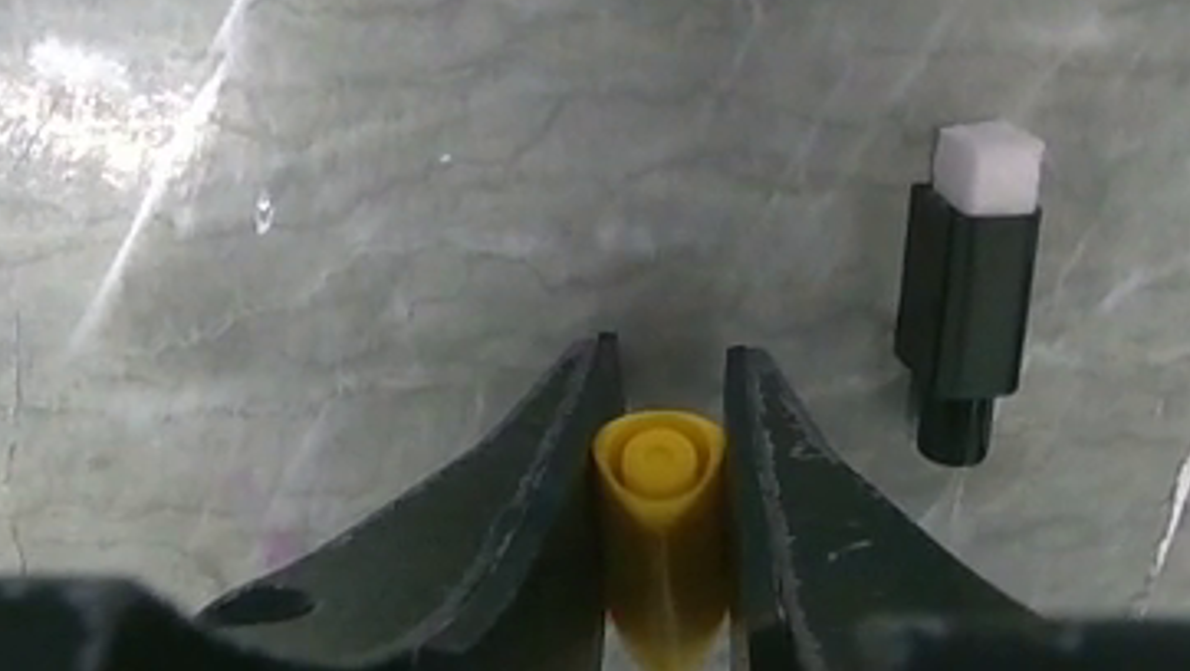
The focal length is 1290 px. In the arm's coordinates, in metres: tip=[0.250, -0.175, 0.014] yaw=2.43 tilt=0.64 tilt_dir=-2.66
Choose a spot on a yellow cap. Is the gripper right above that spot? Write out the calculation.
Yellow cap: at (652, 458)
Going straight down, the gripper lands at: (664, 354)
Offset right in the picture ≈ -0.008 m
Offset up in the picture ≈ 0.003 m
Picture right, in the arm's axes = (cos(yaw), sin(yaw)) = (cos(2.43), sin(2.43)) = (-0.757, 0.653)
Picture up, in the arm's axes = (-sin(yaw), cos(yaw)) = (-0.653, -0.757)
Move = offset right · picture right + offset up · picture up = -0.008 · (-0.757, 0.653) + 0.003 · (-0.653, -0.757) = (0.004, -0.007) m
Goal = tip + move = (0.250, -0.175) + (0.004, -0.007) = (0.254, -0.182) m
Length of the move = √(0.004² + (-0.007)²) = 0.008 m
Lined up (within 0.02 m)? 0.008 < 0.02, so yes
